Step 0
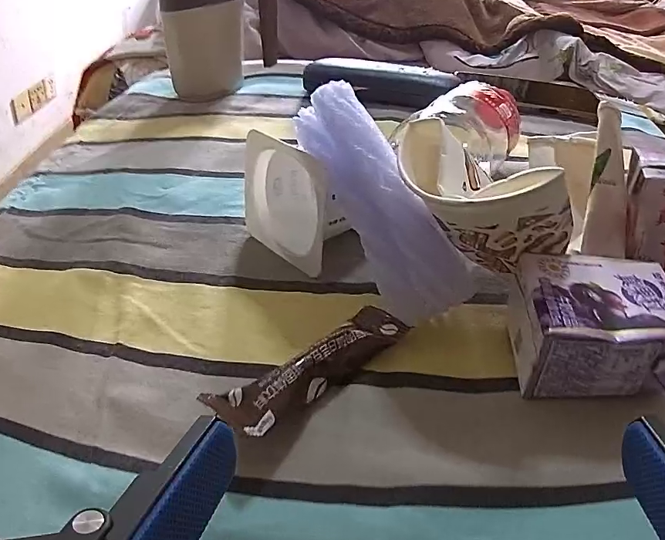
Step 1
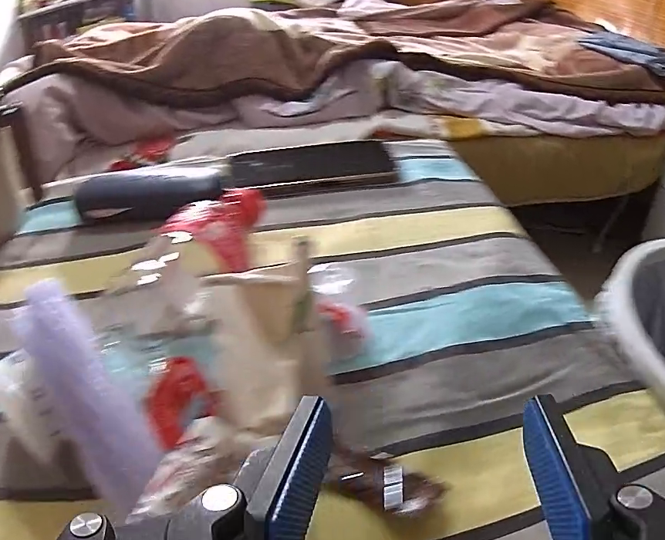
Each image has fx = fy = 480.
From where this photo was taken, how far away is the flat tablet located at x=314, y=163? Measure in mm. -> 435 mm
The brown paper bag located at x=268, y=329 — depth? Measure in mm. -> 226 mm
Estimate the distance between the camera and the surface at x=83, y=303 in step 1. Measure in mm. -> 299 mm
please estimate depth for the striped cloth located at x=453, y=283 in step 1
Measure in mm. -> 297 mm
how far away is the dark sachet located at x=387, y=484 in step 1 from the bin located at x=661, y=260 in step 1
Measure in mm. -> 310 mm
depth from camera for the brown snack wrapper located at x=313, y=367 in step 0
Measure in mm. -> 170 mm
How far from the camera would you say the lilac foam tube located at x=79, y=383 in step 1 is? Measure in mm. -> 177 mm
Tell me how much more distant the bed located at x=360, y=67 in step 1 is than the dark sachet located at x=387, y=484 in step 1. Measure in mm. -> 671 mm
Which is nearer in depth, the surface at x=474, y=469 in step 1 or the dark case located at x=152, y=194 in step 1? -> the surface at x=474, y=469 in step 1
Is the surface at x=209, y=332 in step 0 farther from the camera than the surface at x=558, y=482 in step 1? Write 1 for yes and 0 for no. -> 1
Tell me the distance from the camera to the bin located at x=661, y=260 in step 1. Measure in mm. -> 330 mm
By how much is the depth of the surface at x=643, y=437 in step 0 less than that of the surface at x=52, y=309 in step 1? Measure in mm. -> 101 mm
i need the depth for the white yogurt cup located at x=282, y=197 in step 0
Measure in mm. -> 228 mm
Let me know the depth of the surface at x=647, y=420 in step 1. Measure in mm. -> 202 mm
